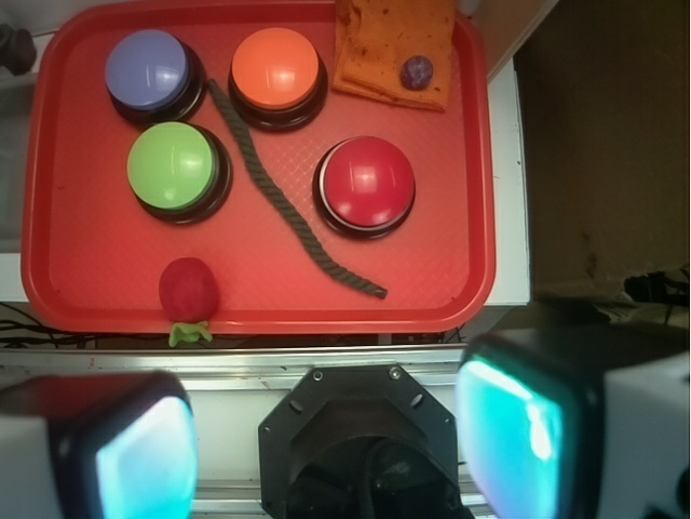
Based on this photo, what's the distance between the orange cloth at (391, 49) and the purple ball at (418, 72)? 3.5cm
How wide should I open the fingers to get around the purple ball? 2.6cm
